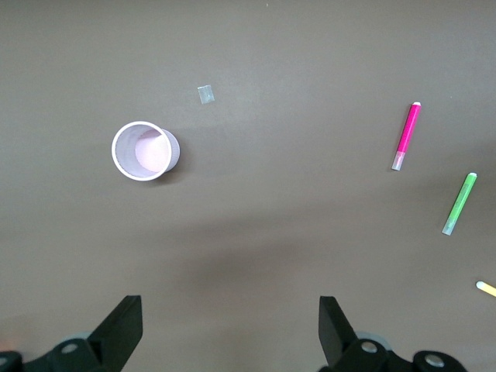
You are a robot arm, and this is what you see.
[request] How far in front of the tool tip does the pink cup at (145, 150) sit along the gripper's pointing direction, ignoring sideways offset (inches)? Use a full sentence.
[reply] The forward distance from the fingertips along the approach axis to the pink cup at (145, 150) is 15.0 in.
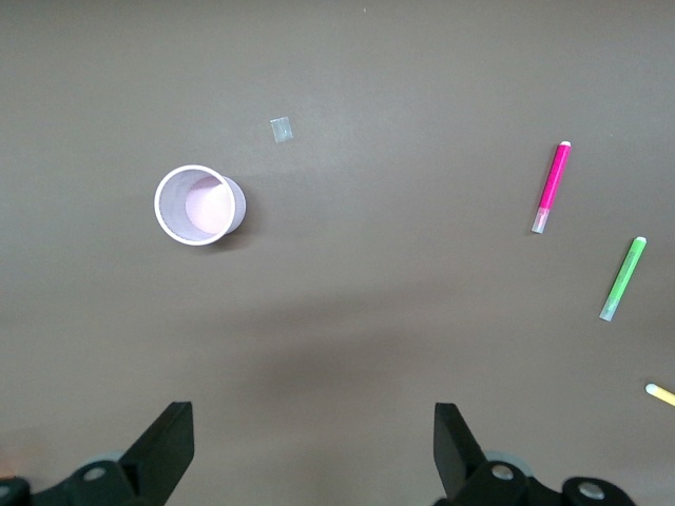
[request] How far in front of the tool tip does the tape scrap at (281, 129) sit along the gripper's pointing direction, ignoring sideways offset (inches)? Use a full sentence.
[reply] The forward distance from the fingertips along the approach axis to the tape scrap at (281, 129) is 15.6 in.
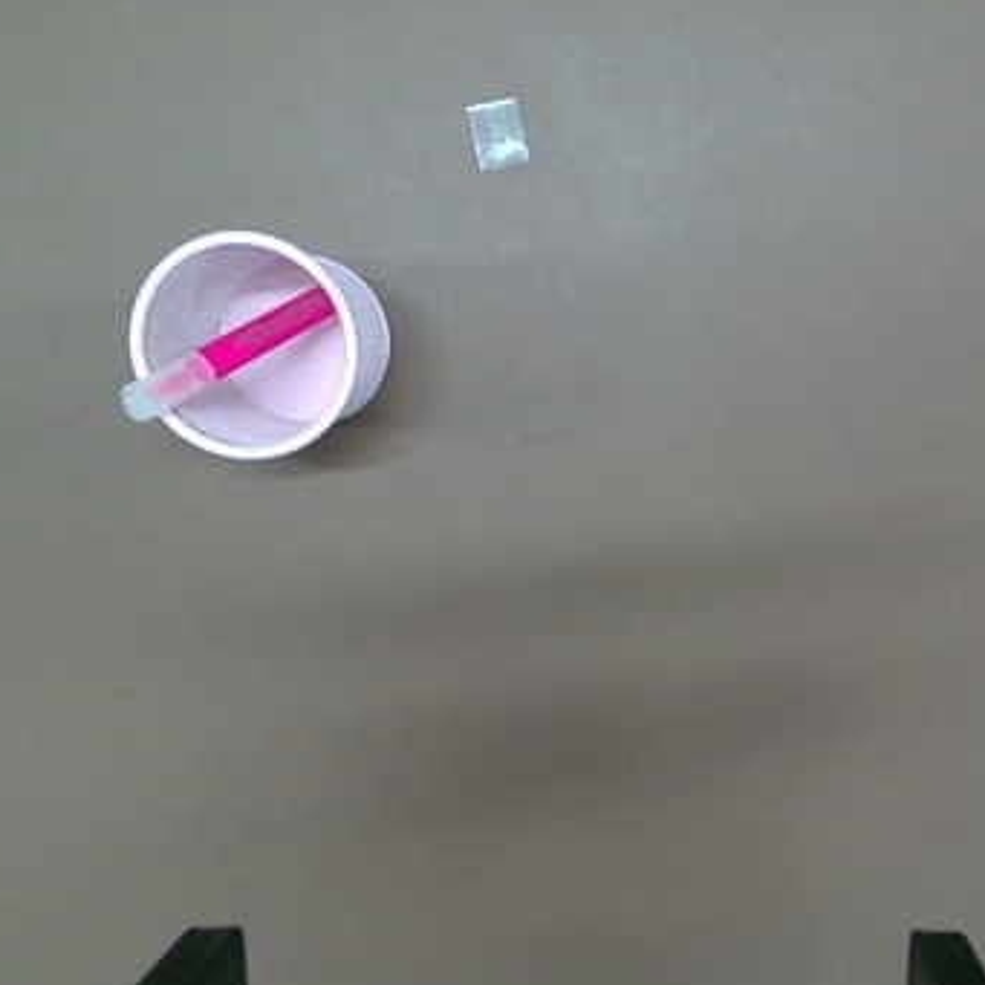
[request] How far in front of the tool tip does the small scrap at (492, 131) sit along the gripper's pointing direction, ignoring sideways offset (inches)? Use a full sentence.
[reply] The forward distance from the fingertips along the approach axis to the small scrap at (492, 131) is 14.8 in.
